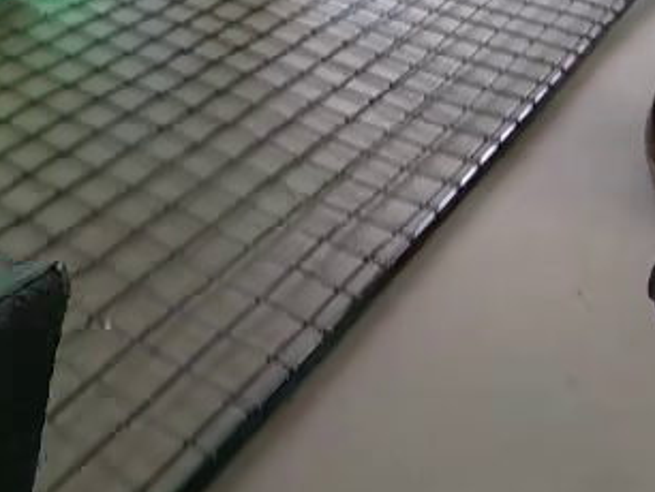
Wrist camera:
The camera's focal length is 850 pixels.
The camera is separated from point column 307, row 112 by 24 cm.
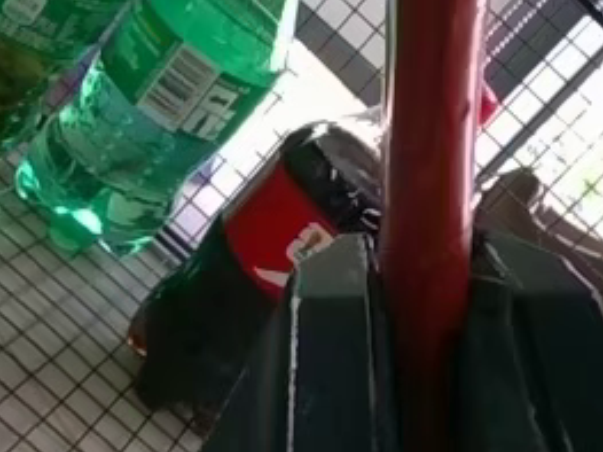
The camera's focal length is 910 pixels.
The camera is separated from point column 170, row 111 by 33 cm.
